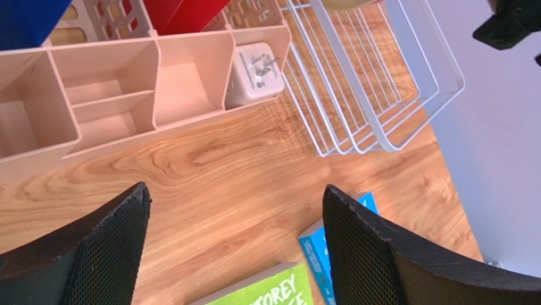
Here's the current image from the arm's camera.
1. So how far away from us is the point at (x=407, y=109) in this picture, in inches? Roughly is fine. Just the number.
28
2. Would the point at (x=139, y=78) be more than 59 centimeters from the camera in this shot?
No.
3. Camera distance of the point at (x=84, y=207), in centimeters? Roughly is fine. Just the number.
30
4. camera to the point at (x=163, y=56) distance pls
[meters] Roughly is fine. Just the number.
0.33
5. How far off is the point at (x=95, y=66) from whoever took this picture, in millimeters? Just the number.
282
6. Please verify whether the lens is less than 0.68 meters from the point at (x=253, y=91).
Yes.
